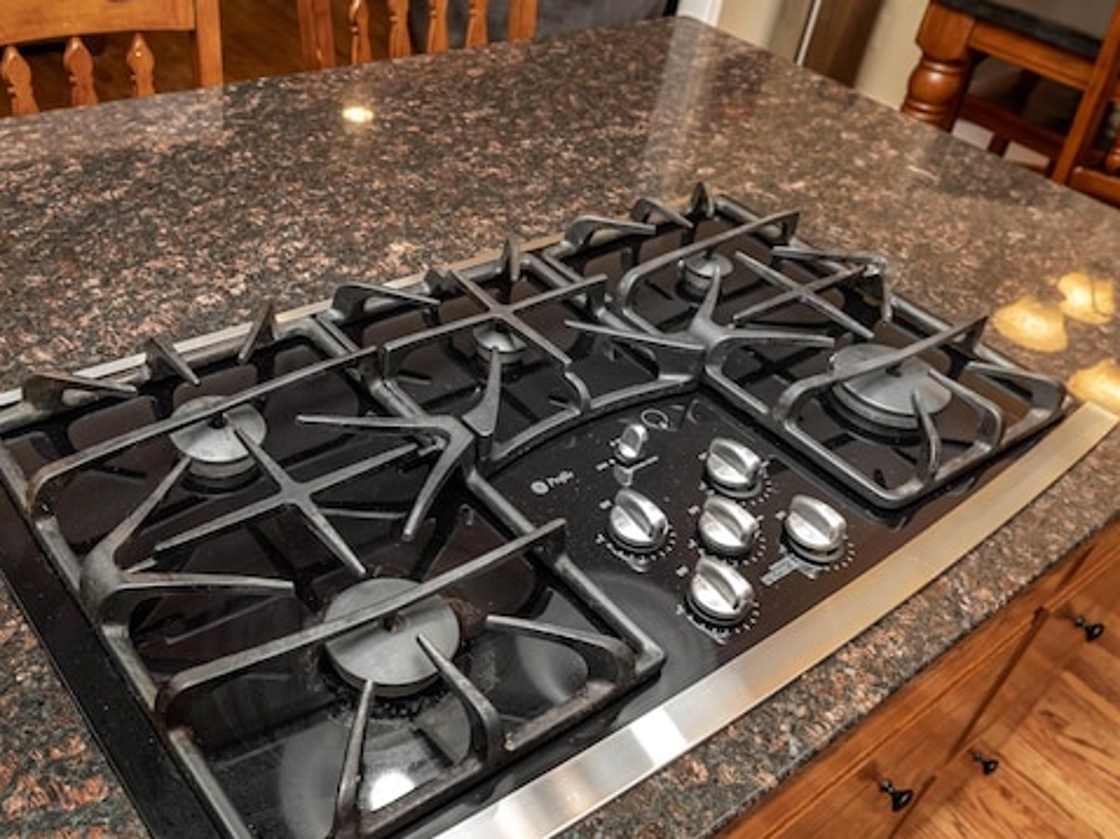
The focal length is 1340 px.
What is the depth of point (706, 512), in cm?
107.7
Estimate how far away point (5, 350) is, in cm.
114.8
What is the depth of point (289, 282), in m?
1.28
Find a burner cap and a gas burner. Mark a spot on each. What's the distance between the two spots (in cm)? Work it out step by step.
Burner cap: pixel (392, 638), depth ≈ 93.3 cm
Gas burner: pixel (444, 547), depth ≈ 102.4 cm
Gap in the image plane ≈ 6.6 cm
Depth gap = 102.4 − 93.3 = 9.1 cm
Total distance = √(gap in the image plane² + depth gap²) = √(6.6² + 9.1²) = 11.2 cm
